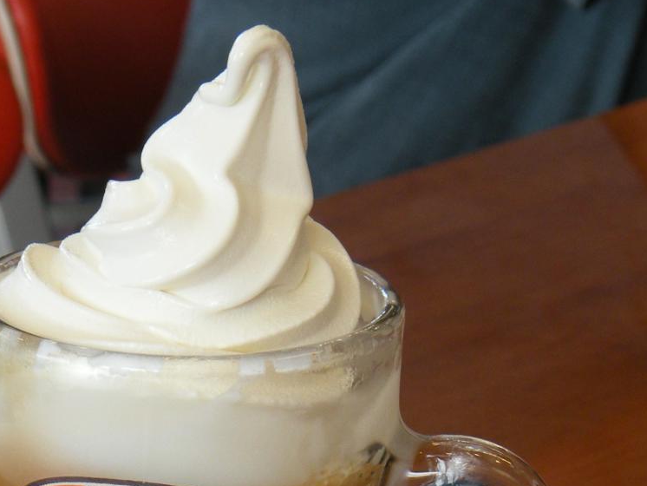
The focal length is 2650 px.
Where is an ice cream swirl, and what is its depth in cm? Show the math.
Position in the image: (199, 234)
Edges: (59, 340), (306, 145)
Size in the image = sqrt((306 - 59)^2 + (340 - 145)^2) = 315 px
Real size: about 5.5 cm
Depth = focal length * real size / size in the image = 2650 * 5.5 / 315 = 46.3 cm
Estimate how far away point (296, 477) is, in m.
0.449
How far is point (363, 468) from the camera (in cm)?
46.1
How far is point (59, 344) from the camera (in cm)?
44.4
